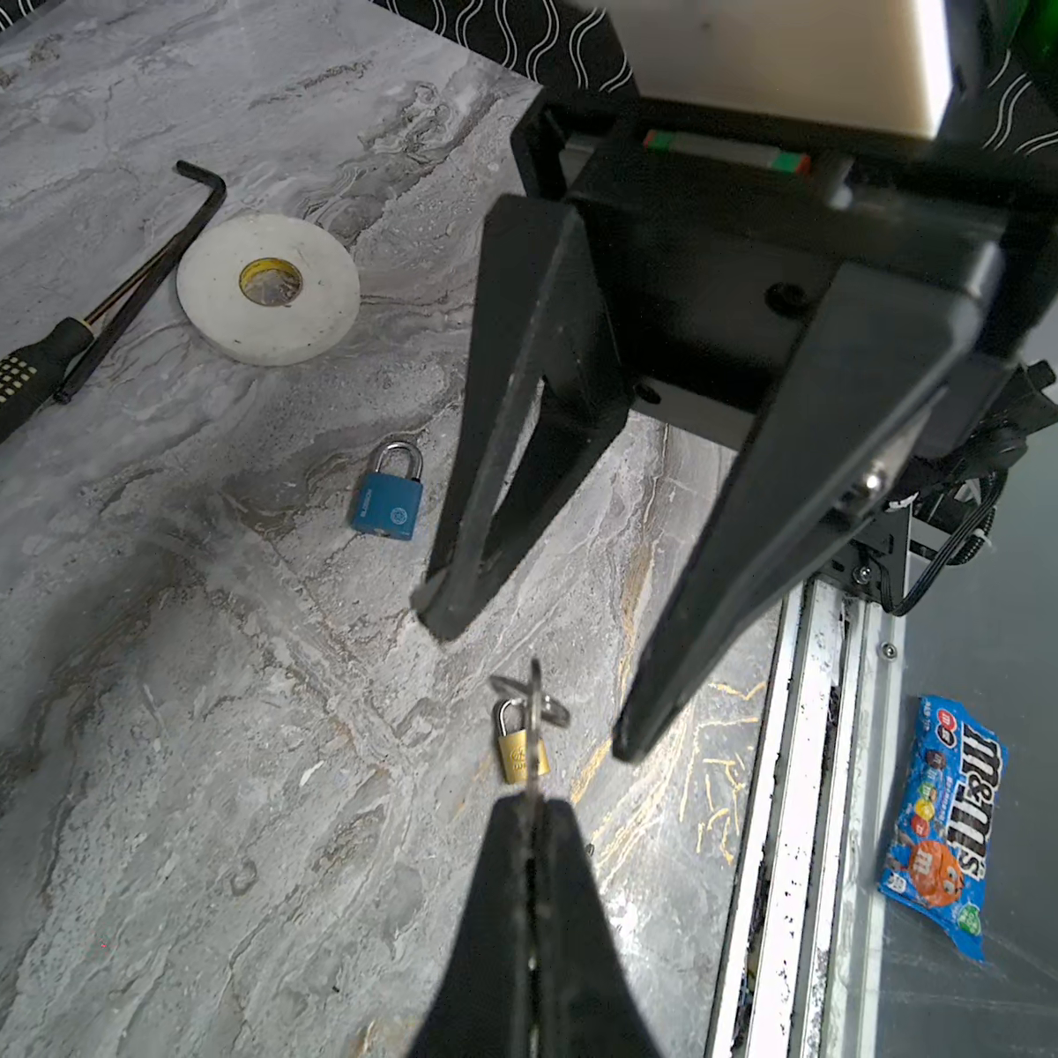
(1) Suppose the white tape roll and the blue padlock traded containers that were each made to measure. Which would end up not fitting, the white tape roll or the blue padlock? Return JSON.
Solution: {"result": "the white tape roll"}
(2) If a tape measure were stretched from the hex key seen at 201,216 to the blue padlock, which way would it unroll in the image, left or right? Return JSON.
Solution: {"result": "right"}
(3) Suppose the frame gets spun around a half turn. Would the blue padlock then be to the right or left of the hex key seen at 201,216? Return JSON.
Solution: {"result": "left"}
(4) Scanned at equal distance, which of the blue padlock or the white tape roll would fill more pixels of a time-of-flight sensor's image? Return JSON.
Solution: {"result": "the white tape roll"}
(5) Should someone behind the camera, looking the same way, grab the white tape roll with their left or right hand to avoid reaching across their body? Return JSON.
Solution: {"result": "left"}
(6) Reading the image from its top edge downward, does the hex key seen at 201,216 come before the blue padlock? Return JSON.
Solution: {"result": "yes"}
